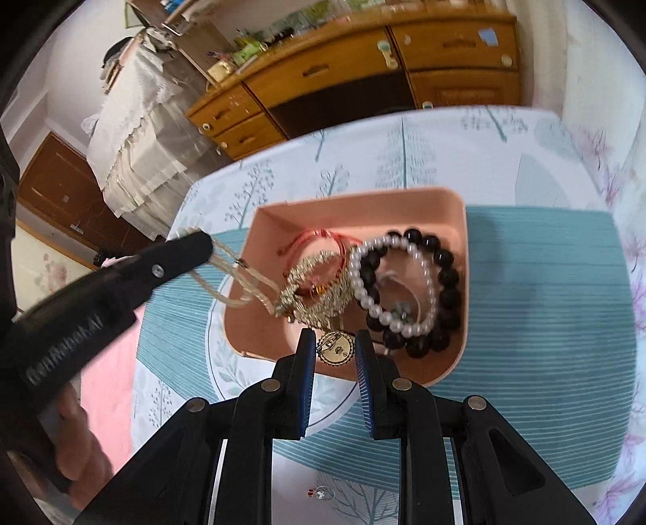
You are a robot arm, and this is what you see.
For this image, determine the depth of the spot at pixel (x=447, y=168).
It's roughly 0.207 m from the lens.
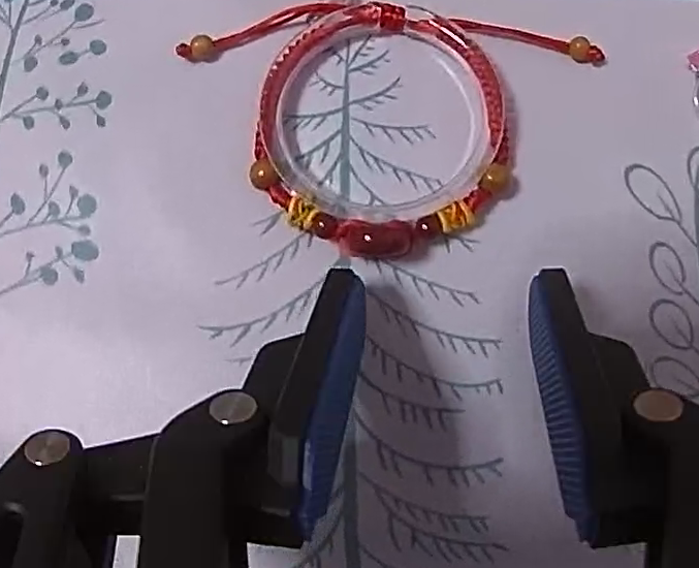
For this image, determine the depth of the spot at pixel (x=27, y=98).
It's roughly 0.160 m from the lens.
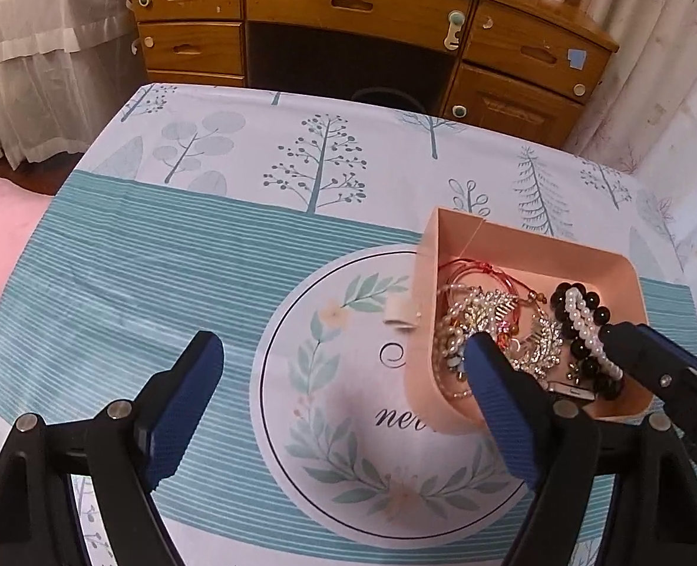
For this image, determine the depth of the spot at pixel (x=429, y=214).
It's roughly 0.285 m from the lens.
